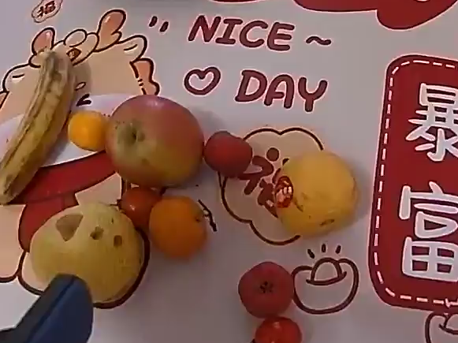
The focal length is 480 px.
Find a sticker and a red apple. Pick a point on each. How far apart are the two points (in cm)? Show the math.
Sticker: pixel (284, 192), depth ≈ 29.6 cm
Red apple: pixel (154, 141), depth ≈ 30.3 cm
Offset across the image ≈ 8.9 cm
Depth offset = 30.3 − 29.6 = 0.7 cm
Straight-line distance = √(offset across the image² + depth offset²) = √(8.9² + 0.7²) = 8.9 cm
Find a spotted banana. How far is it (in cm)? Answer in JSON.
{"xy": [32, 125], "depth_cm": 34.0}
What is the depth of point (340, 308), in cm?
29.9
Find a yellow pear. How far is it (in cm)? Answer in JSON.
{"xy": [87, 249], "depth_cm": 26.5}
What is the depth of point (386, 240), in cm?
32.1
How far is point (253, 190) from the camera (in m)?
0.343
